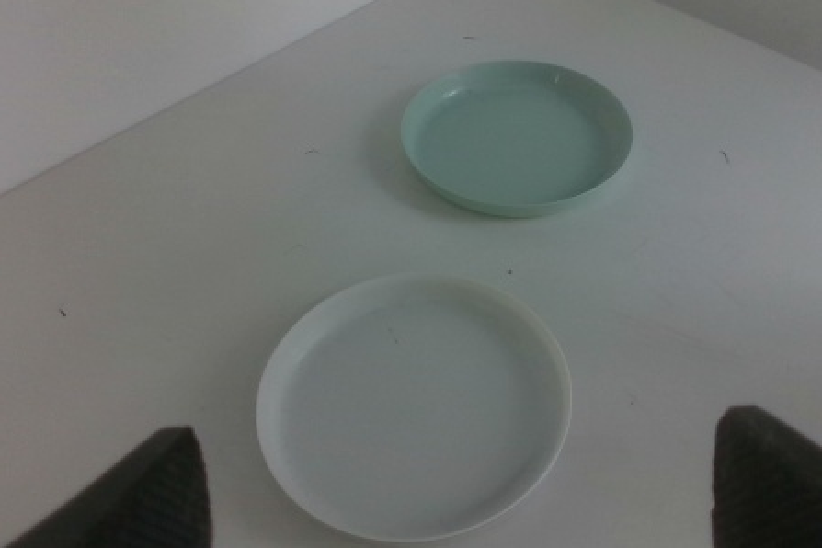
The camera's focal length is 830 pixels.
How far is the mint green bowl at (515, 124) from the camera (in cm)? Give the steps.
True size ≈ 18.8 cm
Opposite edges: (403, 138), (631, 138)
Apparent size = 631 − 403 = 228 px
Distance from the camera = focal length × true size / apparent size = 830 × 18.8 / 228 = 68.4 cm
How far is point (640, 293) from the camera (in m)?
0.584
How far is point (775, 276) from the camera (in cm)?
59.2
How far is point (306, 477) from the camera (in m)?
0.484
